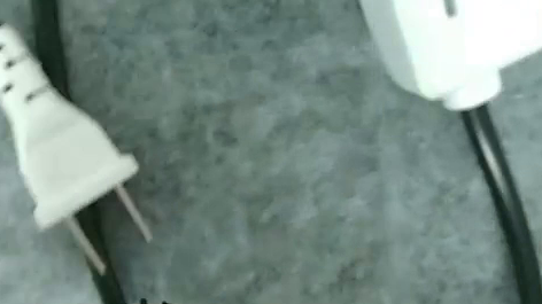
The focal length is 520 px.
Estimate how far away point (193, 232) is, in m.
0.11
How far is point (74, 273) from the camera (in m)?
0.11
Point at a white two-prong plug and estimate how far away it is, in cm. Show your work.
Position in the image: (71, 165)
Endpoints: (18, 162), (103, 129)
Size in pixels = √((103 - 18)² + (162 - 129)²) = 91 px
True size ≈ 1.6 cm
Distance from the camera = focal length · true size / size in pixels = 520 · 1.6 / 91 = 9.1 cm
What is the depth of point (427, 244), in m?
0.11
